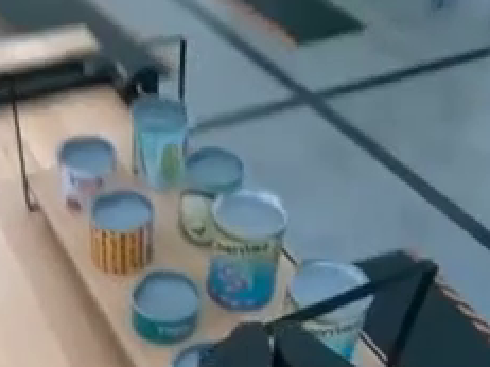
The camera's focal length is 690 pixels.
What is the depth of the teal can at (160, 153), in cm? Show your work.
Actual span ~ 10.2 cm
Opposite edges: (160, 98), (160, 189)
Span in pixels = 189 - 98 = 91 px
Distance from the camera = focal length * actual span / span in pixels = 690 * 10.2 / 91 = 77.3 cm
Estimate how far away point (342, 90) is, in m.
2.82
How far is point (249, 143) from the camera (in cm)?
248.0
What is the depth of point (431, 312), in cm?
186.7
